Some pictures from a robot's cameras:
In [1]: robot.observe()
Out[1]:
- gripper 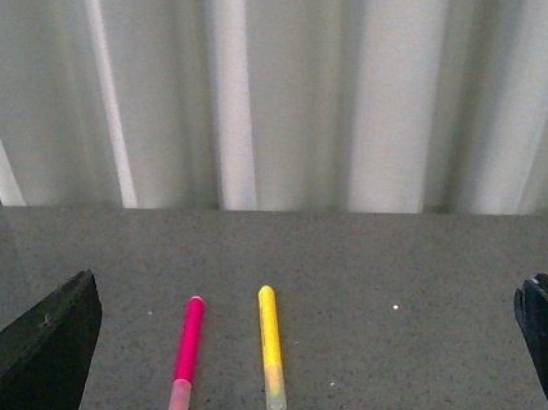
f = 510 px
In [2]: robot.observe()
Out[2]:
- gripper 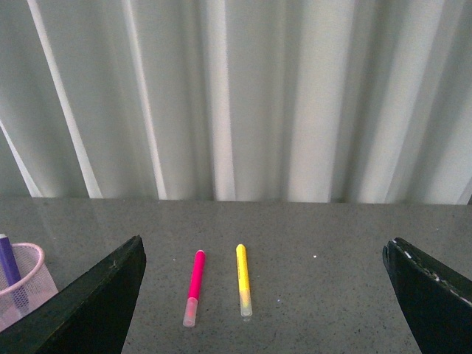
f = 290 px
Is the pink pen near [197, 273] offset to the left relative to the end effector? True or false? true
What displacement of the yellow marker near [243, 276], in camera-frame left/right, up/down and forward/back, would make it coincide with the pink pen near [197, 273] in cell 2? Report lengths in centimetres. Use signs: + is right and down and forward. [-7.2, -0.4, +0.5]
